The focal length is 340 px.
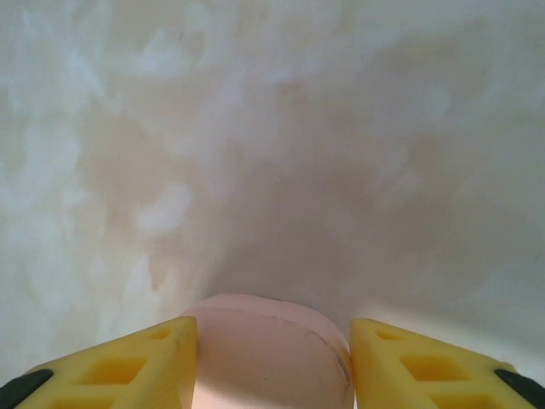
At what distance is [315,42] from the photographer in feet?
0.37

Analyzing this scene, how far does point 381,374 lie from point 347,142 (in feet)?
0.23

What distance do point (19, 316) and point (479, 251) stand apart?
0.18 m

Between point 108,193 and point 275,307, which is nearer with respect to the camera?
point 275,307

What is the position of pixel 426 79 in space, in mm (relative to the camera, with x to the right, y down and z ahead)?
(49, -41, 106)

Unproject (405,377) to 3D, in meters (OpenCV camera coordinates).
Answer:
(0.024, 0.031, 0.061)

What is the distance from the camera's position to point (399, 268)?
0.11 m

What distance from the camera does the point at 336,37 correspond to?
0.11 m

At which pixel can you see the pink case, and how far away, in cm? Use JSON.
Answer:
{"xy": [267, 371], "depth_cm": 9.1}

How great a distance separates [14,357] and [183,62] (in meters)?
0.14

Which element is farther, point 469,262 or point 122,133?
point 122,133

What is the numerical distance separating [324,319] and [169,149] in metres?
0.08

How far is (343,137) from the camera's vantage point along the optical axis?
112 mm

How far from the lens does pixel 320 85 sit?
0.11 metres

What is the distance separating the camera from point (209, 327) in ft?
0.32

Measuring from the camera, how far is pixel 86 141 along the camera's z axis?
5.17 inches

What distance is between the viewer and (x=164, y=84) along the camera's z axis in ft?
0.41
